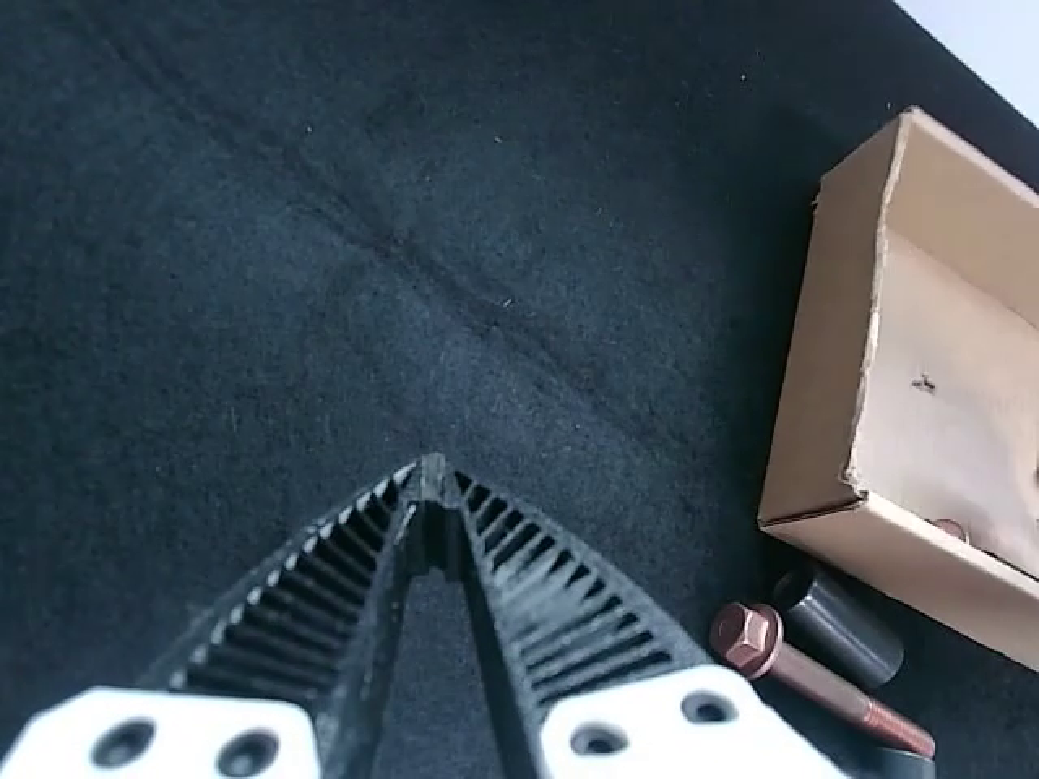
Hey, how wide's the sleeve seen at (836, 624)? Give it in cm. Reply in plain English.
The sleeve seen at (836, 624) is roughly 1.9 centimeters across.
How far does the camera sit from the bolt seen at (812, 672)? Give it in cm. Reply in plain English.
The range from the camera to the bolt seen at (812, 672) is 18.8 centimeters.
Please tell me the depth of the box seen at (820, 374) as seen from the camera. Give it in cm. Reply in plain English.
Relative to the camera, the box seen at (820, 374) sits at a depth of 22.1 centimeters.
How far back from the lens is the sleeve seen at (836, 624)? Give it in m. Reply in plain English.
The depth of the sleeve seen at (836, 624) is 0.195 meters.
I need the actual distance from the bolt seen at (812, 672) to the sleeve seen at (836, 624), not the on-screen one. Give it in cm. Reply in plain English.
The straight-line distance between the bolt seen at (812, 672) and the sleeve seen at (836, 624) is 1.5 centimeters.
